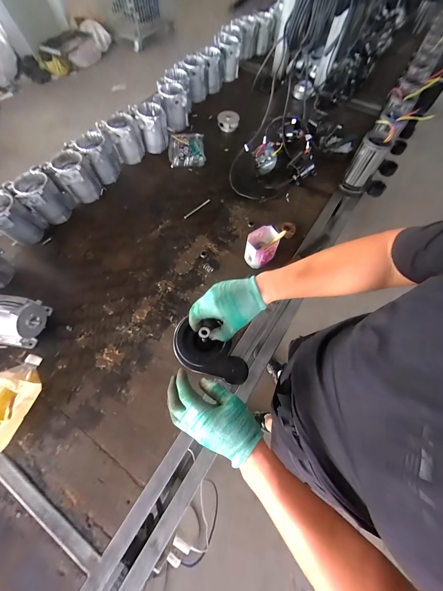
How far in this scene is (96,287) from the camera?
0.698m

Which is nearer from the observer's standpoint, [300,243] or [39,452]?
[39,452]

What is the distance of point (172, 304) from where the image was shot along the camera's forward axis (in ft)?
2.255

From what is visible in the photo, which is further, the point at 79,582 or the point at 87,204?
the point at 87,204

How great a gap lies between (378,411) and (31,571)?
710 millimetres

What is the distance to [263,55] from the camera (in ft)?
4.314

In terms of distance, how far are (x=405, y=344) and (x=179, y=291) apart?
1.878 ft

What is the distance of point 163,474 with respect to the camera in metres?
0.512

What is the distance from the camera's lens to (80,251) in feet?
2.436

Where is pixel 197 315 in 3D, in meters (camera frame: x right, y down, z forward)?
(-0.042, 0.035, 0.406)

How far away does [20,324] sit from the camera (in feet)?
1.854

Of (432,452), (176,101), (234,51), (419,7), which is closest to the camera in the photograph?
(432,452)

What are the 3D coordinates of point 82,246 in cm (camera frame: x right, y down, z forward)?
(-45.2, -15.9, 74.7)

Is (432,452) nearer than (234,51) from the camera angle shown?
Yes

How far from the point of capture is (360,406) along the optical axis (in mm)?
270

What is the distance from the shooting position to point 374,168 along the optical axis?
780 mm

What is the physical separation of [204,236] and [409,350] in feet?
2.152

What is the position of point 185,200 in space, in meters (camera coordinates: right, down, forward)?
(-0.138, -0.365, 0.882)

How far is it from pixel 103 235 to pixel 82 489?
0.694 meters

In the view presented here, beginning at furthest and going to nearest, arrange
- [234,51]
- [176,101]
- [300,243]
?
[234,51], [176,101], [300,243]

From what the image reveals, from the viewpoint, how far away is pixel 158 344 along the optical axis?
639 millimetres

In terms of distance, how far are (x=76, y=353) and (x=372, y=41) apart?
1.908 m

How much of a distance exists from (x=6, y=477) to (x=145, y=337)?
1.343 ft
